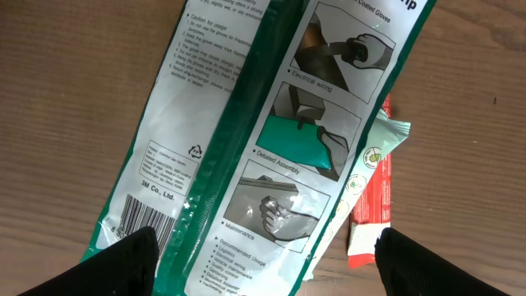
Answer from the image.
Q1. Give me the in-plane correction for aiming the gripper at the green-and-white glove package at (271, 148). In millimetres, please.
A1. 4mm right, 6mm up

Q2. Quick one: lateral offset from the jaws to the barcode at (148, 218), in millimetres?
A2. 71mm left

Q3. Guess how far the green-and-white glove package at (271, 148) is from the lens. In millimetres, please.
A3. 149mm

Q4. How far must the jaws travel forward to reach the level of the barcode at (148, 218), in millimetres?
A4. 57mm

